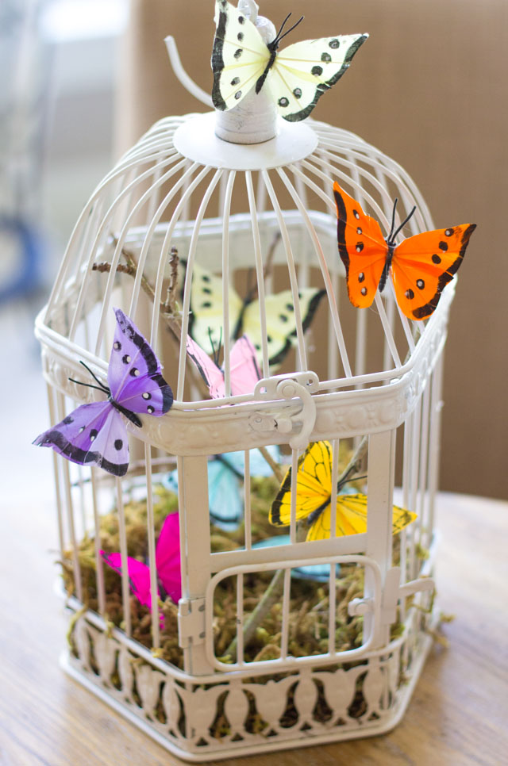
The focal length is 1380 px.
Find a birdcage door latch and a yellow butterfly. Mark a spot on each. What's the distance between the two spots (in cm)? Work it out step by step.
Birdcage door latch: pixel (288, 414), depth ≈ 65.0 cm
Yellow butterfly: pixel (321, 499), depth ≈ 69.4 cm
Offset in the image plane ≈ 4.7 cm
Depth offset = 69.4 − 65.0 = 4.4 cm
Distance = √(offset in the image plane² + depth offset²) = √(4.7² + 4.4²) = 6.4 cm
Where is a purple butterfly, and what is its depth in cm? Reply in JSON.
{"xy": [124, 399], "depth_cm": 65.4}
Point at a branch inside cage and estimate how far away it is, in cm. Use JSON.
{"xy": [175, 320], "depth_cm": 71.2}
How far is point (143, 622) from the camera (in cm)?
73.8
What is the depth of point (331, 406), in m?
0.654
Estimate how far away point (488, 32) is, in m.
0.953
